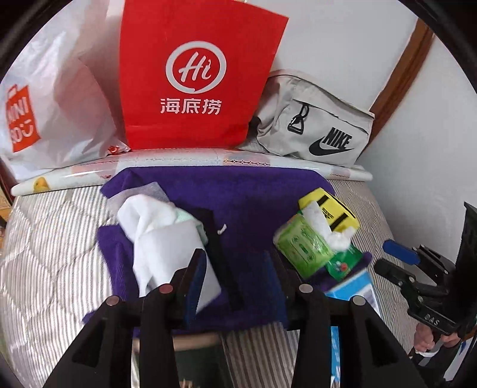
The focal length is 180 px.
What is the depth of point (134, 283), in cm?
15.6
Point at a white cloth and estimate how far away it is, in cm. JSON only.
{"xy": [164, 235], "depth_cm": 14.9}
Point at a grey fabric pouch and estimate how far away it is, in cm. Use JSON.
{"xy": [305, 123], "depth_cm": 31.1}
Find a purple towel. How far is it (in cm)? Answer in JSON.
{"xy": [254, 200], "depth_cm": 29.2}
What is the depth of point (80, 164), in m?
0.206
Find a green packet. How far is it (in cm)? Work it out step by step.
Pixel: (297, 240)
Edges: (287, 259), (317, 233)
Size in pixels = √((317 − 287)² + (259 − 233)²) = 40 px
Actual size ≈ 5.2 cm
Distance from the camera = focal length × actual size ÷ size in pixels = 180 × 5.2 ÷ 40 = 23.4 cm
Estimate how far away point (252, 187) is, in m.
0.297
